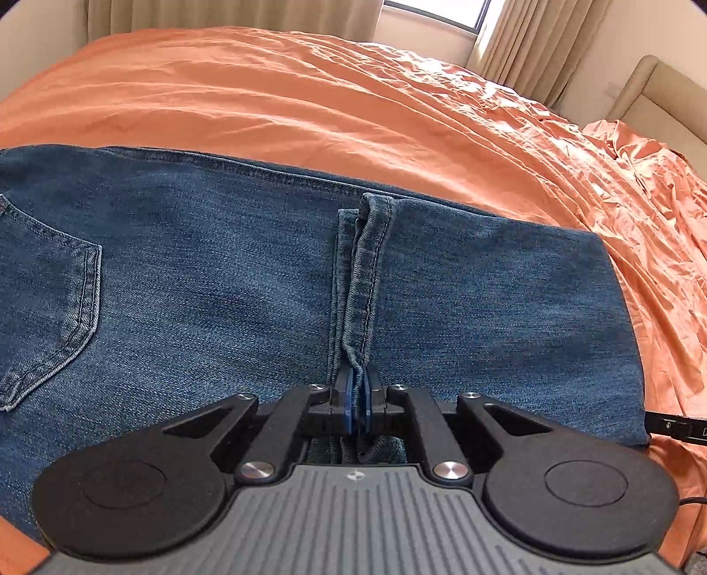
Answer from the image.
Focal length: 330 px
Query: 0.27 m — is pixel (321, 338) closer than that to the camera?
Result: yes
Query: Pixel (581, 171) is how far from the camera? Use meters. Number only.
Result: 0.477
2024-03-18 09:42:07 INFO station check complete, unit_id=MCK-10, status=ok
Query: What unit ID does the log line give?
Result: The unit ID in the log line is MCK-10.
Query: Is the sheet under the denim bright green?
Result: No, the sheet under the denim is orange.
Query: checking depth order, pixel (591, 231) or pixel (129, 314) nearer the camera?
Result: pixel (129, 314)
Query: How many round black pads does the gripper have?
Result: The gripper has two round black pads.
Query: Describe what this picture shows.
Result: A black and grey gripper is at the bottom of the view, with its jaws at a fold in a piece of blue denim. The denim lies on a wrinkled orange sheet on a bed. Beige curtains, part of a window and a beige headboard are in the background.
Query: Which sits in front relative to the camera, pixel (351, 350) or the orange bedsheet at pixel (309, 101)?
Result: pixel (351, 350)
